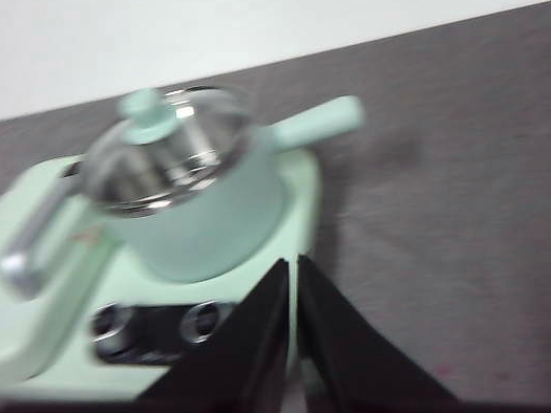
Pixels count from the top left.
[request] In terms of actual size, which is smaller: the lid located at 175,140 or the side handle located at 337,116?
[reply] The side handle
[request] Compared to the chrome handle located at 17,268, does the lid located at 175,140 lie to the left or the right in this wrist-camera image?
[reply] Right
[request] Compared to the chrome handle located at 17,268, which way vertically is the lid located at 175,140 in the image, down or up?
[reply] Up
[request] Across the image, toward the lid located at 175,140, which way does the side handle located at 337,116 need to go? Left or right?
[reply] Left
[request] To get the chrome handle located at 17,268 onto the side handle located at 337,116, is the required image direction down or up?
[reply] Up
